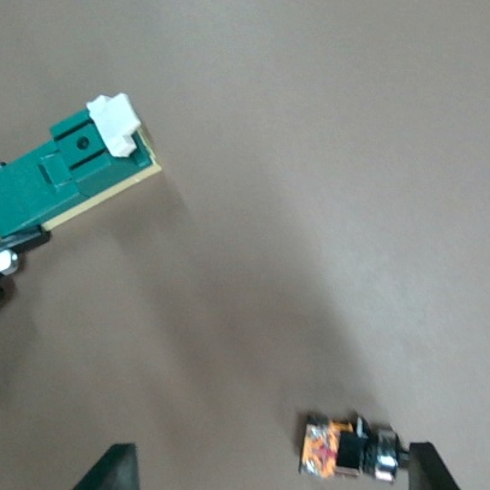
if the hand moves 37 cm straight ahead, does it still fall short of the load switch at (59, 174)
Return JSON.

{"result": false}

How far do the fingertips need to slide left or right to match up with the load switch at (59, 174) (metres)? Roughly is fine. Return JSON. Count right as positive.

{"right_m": -0.15}

